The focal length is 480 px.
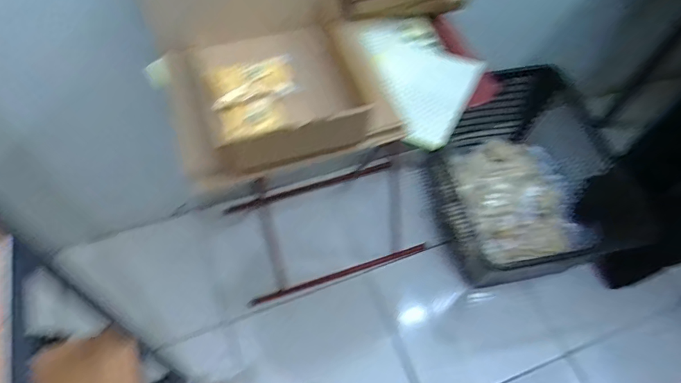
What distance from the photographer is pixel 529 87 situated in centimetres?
136.9

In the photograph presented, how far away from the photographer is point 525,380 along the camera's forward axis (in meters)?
1.260

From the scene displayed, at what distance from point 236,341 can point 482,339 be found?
665 mm

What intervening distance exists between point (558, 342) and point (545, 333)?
0.128 feet

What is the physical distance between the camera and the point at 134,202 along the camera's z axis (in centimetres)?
135.9

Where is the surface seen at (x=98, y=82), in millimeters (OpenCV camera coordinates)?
(-567, -254, 1114)

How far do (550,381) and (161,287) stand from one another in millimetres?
1126

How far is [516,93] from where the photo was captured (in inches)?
53.82

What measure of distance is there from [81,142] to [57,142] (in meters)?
0.052

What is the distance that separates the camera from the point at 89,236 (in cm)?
137.4

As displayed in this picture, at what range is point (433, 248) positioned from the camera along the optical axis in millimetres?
1364

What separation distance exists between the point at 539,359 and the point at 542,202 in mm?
429

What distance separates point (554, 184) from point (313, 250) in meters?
0.730

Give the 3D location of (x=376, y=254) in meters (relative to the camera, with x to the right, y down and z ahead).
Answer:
(0.107, 0.184, 1.398)

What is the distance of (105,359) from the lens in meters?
0.744

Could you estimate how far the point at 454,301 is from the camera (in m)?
1.353

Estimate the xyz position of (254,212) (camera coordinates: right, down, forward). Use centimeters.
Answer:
(-24.6, 6.1, 136.9)

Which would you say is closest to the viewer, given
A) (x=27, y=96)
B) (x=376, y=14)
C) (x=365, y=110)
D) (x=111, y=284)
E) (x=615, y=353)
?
(x=365, y=110)

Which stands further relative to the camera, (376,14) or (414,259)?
(414,259)

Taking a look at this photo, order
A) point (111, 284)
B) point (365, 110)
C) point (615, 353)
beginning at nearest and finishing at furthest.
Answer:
point (365, 110) → point (615, 353) → point (111, 284)

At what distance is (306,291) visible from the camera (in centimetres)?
137.9

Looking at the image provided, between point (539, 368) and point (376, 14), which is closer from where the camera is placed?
point (376, 14)

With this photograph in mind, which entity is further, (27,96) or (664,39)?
(664,39)
